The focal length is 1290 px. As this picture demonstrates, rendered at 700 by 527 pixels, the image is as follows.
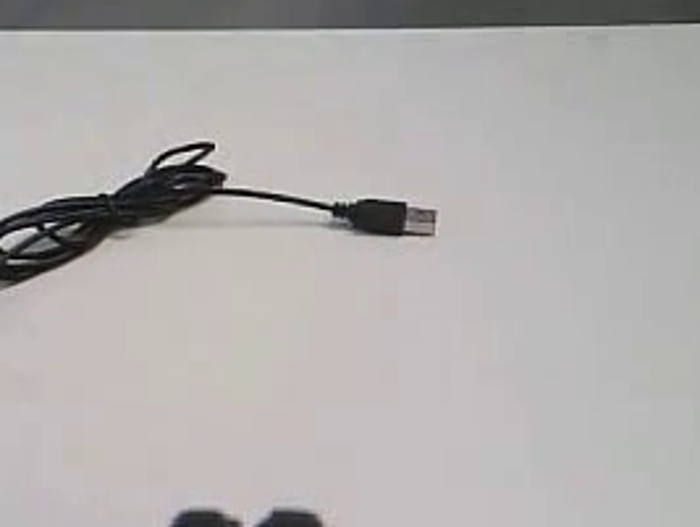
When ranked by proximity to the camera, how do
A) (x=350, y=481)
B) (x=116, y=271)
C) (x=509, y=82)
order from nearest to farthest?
(x=350, y=481)
(x=116, y=271)
(x=509, y=82)

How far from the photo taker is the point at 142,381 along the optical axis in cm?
41.4

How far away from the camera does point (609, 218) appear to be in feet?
1.688

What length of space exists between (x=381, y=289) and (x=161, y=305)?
79mm

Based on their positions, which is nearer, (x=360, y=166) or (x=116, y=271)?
(x=116, y=271)

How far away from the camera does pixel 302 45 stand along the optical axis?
655 mm

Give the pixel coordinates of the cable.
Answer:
(87, 224)

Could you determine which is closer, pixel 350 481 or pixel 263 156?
pixel 350 481

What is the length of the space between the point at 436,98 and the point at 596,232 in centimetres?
13.0

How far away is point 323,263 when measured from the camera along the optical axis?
0.480 metres

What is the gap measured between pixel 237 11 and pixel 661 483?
80.6 centimetres

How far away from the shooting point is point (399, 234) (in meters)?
0.498

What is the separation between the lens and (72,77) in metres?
0.617

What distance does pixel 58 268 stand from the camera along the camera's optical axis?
1.538ft

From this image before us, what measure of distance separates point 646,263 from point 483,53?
0.644 ft

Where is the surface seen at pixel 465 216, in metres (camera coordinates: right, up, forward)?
(0.045, 0.018, 0.513)

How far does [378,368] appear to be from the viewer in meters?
0.426

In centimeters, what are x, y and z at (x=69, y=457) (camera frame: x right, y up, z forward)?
(-8.4, -5.8, 38.1)
